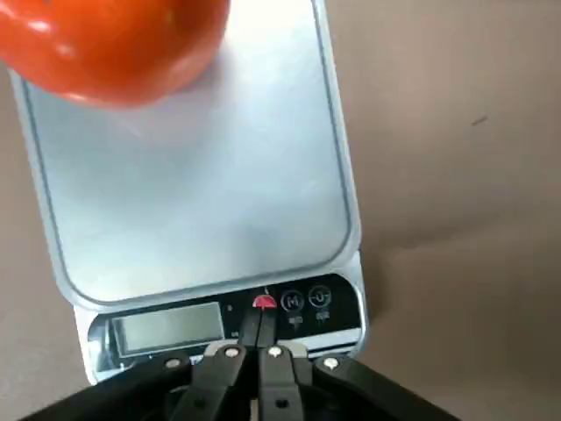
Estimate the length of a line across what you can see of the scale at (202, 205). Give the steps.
Real size ≈ 14.3 cm
Opposite edges: (42, 217), (349, 167)
Apparent size = √((349 − 42)² + (217 − 167)²) = 311 px
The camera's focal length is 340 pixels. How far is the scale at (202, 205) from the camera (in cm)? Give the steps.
Distance = focal length × real size / apparent size = 340 × 14.3 / 311 = 15.6 cm
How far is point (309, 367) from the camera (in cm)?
10.4
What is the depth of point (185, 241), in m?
0.159
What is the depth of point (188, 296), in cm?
16.0
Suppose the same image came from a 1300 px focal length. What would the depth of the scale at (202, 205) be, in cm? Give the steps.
Distance = focal length × real size / apparent size = 1300 × 14.3 / 311 = 59.8 cm
